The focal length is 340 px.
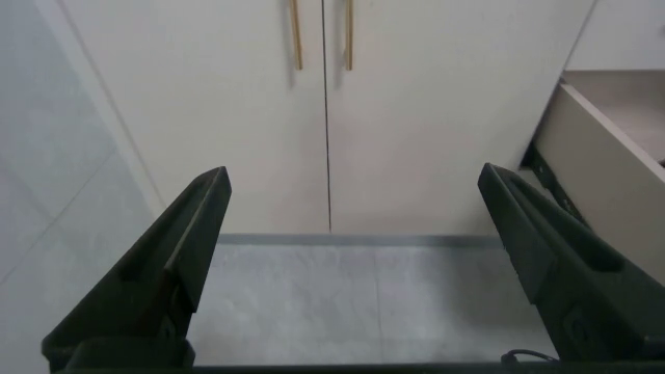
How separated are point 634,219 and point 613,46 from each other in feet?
1.029

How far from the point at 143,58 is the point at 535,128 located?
2.528ft

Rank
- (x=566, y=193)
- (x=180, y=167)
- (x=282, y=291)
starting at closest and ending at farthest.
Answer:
(x=566, y=193) < (x=180, y=167) < (x=282, y=291)

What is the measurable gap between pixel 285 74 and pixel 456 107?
1.108 feet

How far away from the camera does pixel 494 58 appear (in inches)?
23.66

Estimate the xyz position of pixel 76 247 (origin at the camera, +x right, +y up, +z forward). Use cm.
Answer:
(-47.6, -10.7, 62.8)

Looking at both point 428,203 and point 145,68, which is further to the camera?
point 428,203

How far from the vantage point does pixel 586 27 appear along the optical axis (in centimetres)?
56.4

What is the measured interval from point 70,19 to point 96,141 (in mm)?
221

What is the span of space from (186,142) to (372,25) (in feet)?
1.472

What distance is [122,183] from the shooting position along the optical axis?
2.470ft

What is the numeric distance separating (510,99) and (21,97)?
835mm

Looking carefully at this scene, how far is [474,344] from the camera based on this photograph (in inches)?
32.42

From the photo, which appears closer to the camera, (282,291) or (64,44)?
(64,44)

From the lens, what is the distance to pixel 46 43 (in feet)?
1.831

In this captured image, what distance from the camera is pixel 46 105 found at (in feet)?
1.843

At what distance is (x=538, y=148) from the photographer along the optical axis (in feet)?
2.369

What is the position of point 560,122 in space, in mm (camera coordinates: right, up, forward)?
(440, 132, 650)

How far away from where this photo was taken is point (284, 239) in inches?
40.87

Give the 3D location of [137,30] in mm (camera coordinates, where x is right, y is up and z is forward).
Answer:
(-329, 271, 572)

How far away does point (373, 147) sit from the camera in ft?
2.415

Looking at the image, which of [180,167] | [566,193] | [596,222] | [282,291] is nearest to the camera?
[596,222]

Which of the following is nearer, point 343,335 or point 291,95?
point 291,95
